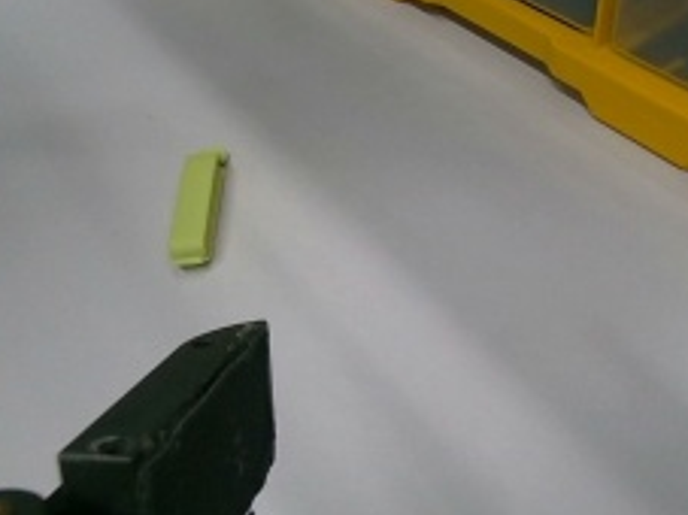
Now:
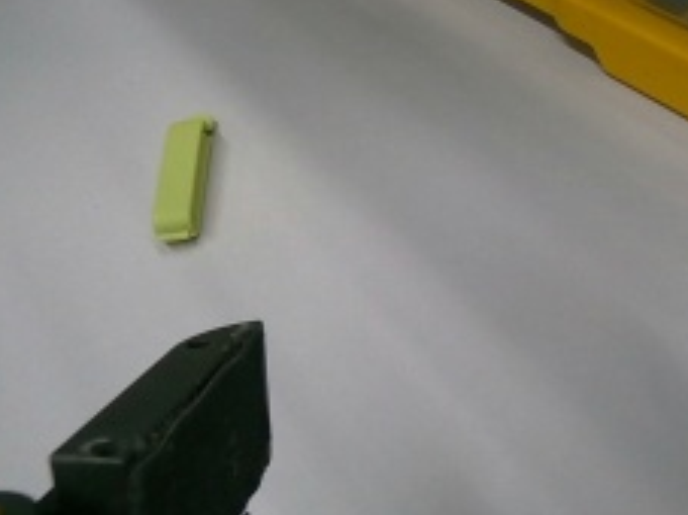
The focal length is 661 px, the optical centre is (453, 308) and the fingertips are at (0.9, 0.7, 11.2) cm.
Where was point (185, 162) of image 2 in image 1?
[200, 193]
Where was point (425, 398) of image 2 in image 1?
[422, 410]
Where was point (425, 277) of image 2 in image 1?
[422, 300]
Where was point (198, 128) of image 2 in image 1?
[213, 161]
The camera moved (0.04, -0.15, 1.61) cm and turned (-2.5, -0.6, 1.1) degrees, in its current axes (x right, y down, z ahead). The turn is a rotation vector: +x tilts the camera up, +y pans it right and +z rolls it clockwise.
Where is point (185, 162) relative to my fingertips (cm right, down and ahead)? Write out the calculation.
In image 1: (200, 193)
Lens distortion: small
Without the rotation = (200, 193) rotated by (2.5, 0.6, -1.1) degrees = (203, 168)
Shift in x = 203 − 185 = 18 px
Pixels from centre = 203 − 453 = -250 px
Depth = (focal length × move right − pixels from centre × move ahead) ÷ shift = (661 × 0.04 − (-250) × 1.61) ÷ 18 = (26.44 − (-402.5)) ÷ 18 = 428.94 ÷ 18 = 23.8 cm
Right of the camera = (x − centre x) × depth ÷ focal length = (185 − 453) × 23.8 ÷ 661 = -9.6 cm
Down from the camera = (y − centre y) × depth ÷ focal length = (162 − 308) × 23.8 ÷ 661 = -5.3 cm
Offset = (right, down, depth) − fingertips = (-9.6, -5.3, 23.8) − (0.9, 0.7, 11.2) = (-10.5, -6.0, 12.6) cm
Between the fingers? no
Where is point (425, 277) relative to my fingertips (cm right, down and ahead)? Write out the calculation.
In image 1: (422, 300)
Lens distortion: small
Without the rotation = (422, 300) rotated by (2.5, 0.6, -1.1) degrees = (428, 272)
Shift in y = 272 − 277 = -5 px, too small to triangulate
Estimated depth ≈ 21.1 cm
Right of the camera = (x − centre x) × depth ÷ focal length = (425 − 453) × 21.1 ÷ 661 = -0.9 cm
Down from the camera = (y − centre y) × depth ÷ focal length = (277 − 308) × 21.1 ÷ 661 = -1.0 cm
Offset = (right, down, depth) − fingertips = (-0.9, -1.0, 21.1) − (0.9, 0.7, 11.2) = (-1.8, -1.7, 9.9) cm
Between the fingers? no
